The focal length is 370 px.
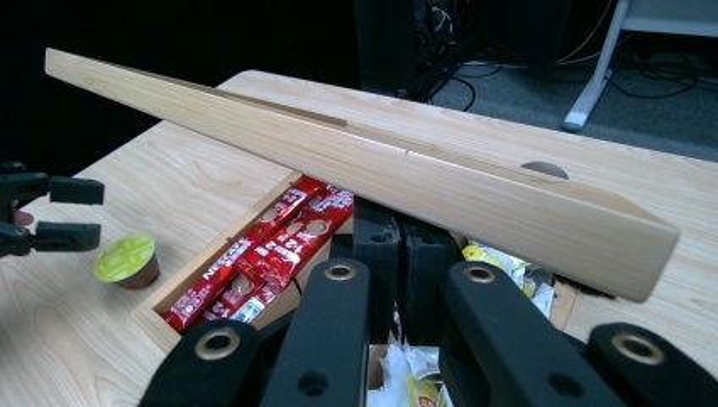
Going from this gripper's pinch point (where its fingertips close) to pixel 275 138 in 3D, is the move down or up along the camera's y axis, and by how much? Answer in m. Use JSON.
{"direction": "up", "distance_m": 0.024}

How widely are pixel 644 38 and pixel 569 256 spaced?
223.0 centimetres

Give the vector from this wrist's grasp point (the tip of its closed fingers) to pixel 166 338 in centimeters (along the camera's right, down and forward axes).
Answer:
(-12.5, 7.6, 11.0)

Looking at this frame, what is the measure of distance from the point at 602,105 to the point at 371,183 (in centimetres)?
175.1

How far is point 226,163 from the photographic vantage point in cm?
47.6

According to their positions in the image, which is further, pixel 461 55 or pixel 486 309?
pixel 461 55

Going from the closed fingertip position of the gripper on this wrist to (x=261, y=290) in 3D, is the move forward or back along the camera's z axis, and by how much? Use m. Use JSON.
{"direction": "forward", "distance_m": 0.128}

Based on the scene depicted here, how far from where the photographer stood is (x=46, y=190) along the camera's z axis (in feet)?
1.038

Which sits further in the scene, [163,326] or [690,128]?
[690,128]

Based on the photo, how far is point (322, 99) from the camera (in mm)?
556

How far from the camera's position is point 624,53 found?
1.731m

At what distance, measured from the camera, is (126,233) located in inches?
16.26

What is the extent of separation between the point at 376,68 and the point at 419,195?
1.661 meters

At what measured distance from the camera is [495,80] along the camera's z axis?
1746 mm

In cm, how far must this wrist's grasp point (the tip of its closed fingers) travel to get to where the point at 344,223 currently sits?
15.9

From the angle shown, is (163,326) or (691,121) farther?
(691,121)

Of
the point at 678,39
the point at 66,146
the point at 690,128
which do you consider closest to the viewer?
the point at 66,146

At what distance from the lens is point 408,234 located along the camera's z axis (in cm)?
8.3

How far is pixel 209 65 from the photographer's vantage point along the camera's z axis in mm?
1085

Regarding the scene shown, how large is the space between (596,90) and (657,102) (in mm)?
218

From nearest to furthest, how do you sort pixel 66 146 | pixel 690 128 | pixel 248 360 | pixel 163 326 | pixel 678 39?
1. pixel 248 360
2. pixel 163 326
3. pixel 66 146
4. pixel 690 128
5. pixel 678 39

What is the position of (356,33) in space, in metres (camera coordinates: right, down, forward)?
(-0.008, -0.715, 1.544)

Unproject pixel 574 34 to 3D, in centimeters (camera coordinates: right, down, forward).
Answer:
(99.0, -77.0, 167.0)

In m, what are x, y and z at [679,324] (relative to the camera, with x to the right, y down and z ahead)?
(0.222, 0.084, 0.252)

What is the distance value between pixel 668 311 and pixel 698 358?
3.3 cm

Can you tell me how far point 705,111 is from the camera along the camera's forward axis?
53.51 inches

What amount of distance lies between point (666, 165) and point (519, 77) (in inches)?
61.38
